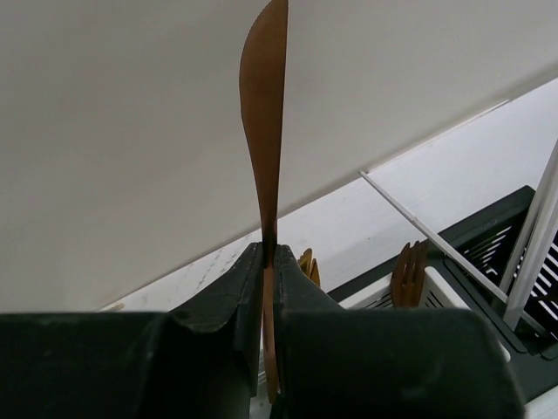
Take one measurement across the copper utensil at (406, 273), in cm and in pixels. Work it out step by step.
True size ≈ 2.2 cm
Edges: (393, 272), (424, 276)
Size in the image = √((424 − 393)² + (276 − 272)²) = 31 px
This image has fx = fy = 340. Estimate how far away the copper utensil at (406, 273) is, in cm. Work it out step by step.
Depth = focal length × true size ÷ size in the image = 340 × 2.2 ÷ 31 = 24.1 cm
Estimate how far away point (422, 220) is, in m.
0.39
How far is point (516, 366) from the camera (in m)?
0.19
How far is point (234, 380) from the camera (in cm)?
6.5
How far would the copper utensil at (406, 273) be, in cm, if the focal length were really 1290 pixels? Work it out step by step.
Depth = focal length × true size ÷ size in the image = 1290 × 2.2 ÷ 31 = 91.5 cm
